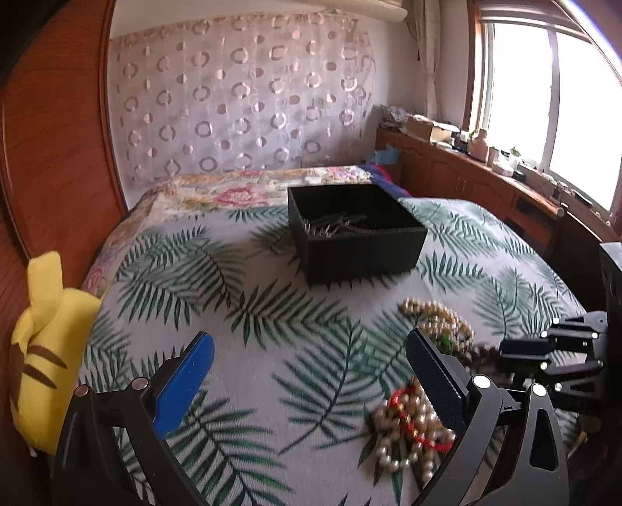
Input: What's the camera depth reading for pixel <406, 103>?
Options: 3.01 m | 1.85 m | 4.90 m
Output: 1.85 m
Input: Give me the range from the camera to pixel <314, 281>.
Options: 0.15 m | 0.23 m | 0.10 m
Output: 0.23 m
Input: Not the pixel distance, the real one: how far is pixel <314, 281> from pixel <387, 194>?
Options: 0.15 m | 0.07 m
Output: 0.15 m
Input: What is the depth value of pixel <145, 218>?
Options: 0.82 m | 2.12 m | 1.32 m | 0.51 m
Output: 0.82 m
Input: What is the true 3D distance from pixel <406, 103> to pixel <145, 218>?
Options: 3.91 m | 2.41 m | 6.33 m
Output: 2.41 m
